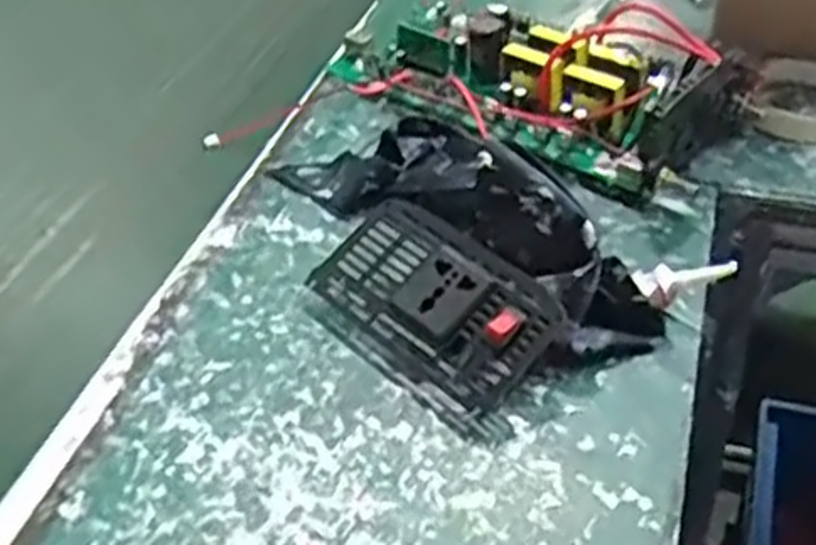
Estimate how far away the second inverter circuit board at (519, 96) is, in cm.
70.7
